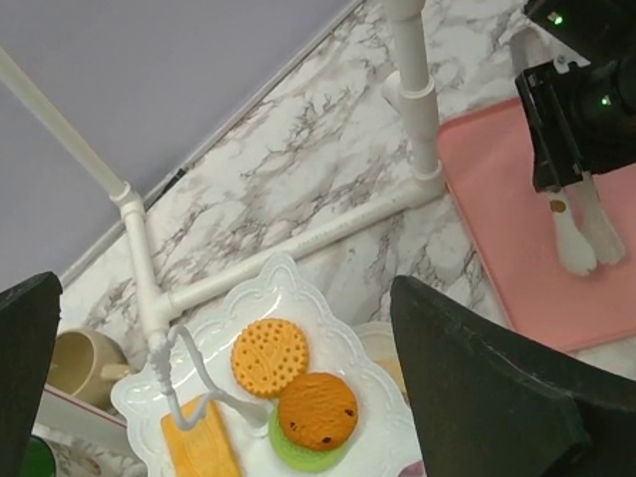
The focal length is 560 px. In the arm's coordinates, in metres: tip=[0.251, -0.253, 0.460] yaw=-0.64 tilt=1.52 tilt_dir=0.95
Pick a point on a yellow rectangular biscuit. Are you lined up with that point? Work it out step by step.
Yellow rectangular biscuit: pixel (205, 462)
Spot straight below the gripper: (359, 453)
Gap right in the image ≈ -0.088 m
Gap up in the image ≈ 0.003 m
Image right, in the arm's axes = (cos(yaw), sin(yaw)) = (cos(-0.64), sin(-0.64)) = (0.802, -0.597)
Image up, in the arm's axes = (-sin(yaw), cos(yaw)) = (0.597, 0.802)
Move = gap right * image right + gap up * image up = -0.088 * (0.802, -0.597) + 0.003 * (0.597, 0.802) = (-0.069, 0.055) m
New position = tip + move = (0.251, -0.253) + (-0.069, 0.055) = (0.182, -0.198) m
Distance to move = sqrt((-0.069)^2 + 0.055^2) = 0.088 m
Lined up (within 0.02 m)? 0.088 >= 0.02, so no
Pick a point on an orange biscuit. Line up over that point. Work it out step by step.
Orange biscuit: pixel (271, 348)
Spot straight below the gripper: (359, 453)
Gap right in the image ≈ -0.044 m
Gap up in the image ≈ 0.062 m
Image right, in the arm's axes = (cos(yaw), sin(yaw)) = (cos(-0.64), sin(-0.64)) = (0.802, -0.597)
Image up, in the arm's axes = (-sin(yaw), cos(yaw)) = (0.597, 0.802)
Move = gap right * image right + gap up * image up = -0.044 * (0.802, -0.597) + 0.062 * (0.597, 0.802) = (0.002, 0.076) m
New position = tip + move = (0.251, -0.253) + (0.002, 0.076) = (0.253, -0.177) m
Distance to move = sqrt(0.002^2 + 0.076^2) = 0.076 m
Lined up before the move (within 0.02 m)? 0.076 >= 0.02, so no
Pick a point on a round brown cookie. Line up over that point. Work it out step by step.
Round brown cookie: pixel (319, 407)
Spot straight below the gripper: (359, 453)
Gap right in the image ≈ -0.017 m
Gap up in the image ≈ 0.022 m
Image right, in the arm's axes = (cos(yaw), sin(yaw)) = (cos(-0.64), sin(-0.64)) = (0.802, -0.597)
Image up, in the arm's axes = (-sin(yaw), cos(yaw)) = (0.597, 0.802)
Move = gap right * image right + gap up * image up = -0.017 * (0.802, -0.597) + 0.022 * (0.597, 0.802) = (-0.001, 0.028) m
New position = tip + move = (0.251, -0.253) + (-0.001, 0.028) = (0.250, -0.225) m
Distance to move = sqrt((-0.001)^2 + 0.028^2) = 0.028 m
Lined up before the move (within 0.02 m)? 0.028 >= 0.02, so no
